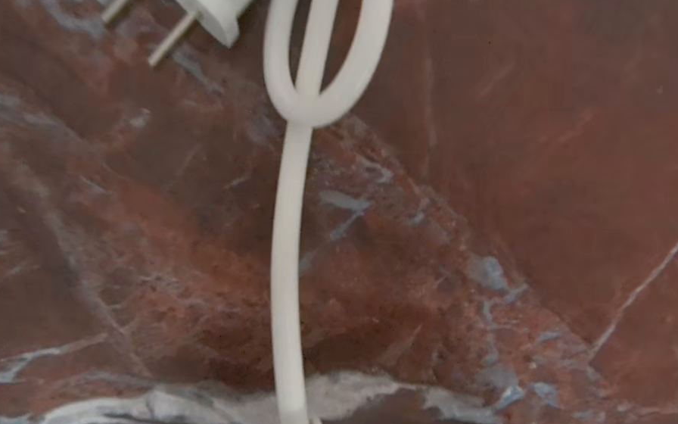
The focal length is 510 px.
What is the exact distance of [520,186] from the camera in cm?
12.9

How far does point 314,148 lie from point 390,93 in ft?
0.075

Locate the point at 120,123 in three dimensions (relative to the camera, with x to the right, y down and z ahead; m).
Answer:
(-0.052, -0.020, 0.120)

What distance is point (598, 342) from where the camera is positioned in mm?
133

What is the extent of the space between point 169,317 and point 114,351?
0.049 feet

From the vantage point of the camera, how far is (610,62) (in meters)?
0.130

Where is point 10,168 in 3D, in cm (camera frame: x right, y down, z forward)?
(-7.8, -1.0, 11.9)

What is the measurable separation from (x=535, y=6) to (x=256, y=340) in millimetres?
104

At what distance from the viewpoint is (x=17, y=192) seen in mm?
119

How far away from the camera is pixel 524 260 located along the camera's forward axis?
13.1cm

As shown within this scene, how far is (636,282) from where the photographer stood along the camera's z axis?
0.133 m

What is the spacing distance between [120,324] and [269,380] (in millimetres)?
38

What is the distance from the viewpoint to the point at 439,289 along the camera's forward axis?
0.129 meters

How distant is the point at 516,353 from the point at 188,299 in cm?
8.3

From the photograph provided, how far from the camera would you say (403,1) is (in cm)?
12.4

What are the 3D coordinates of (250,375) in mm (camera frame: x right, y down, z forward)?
(-22, 37, 126)

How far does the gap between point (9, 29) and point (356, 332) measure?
0.107 metres

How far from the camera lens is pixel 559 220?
131 mm
